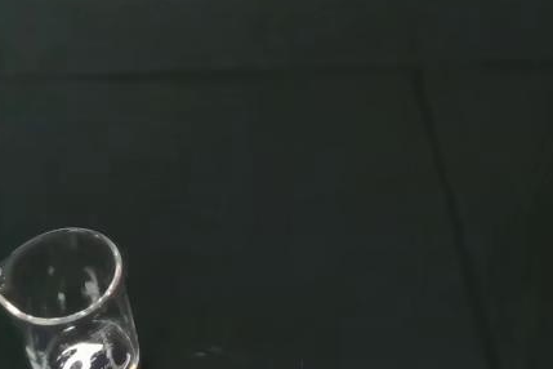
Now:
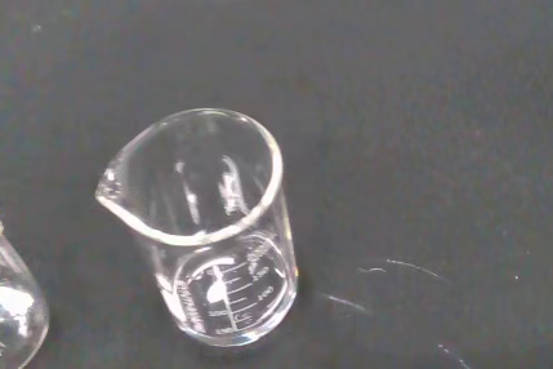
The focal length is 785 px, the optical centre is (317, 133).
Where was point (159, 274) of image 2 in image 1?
[28, 347]
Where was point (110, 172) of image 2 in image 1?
out of view
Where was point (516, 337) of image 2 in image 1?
out of view
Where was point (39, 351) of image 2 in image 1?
out of view
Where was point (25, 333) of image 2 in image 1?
out of view
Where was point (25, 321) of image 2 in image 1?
out of view
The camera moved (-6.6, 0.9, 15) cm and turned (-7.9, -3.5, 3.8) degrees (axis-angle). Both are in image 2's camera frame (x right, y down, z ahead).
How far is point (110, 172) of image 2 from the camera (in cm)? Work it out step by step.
In image 1: out of view, so can't triangulate
Estimated depth ≈ 32.6 cm
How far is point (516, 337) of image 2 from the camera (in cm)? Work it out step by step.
In image 1: out of view, so can't triangulate
Estimated depth ≈ 36.2 cm
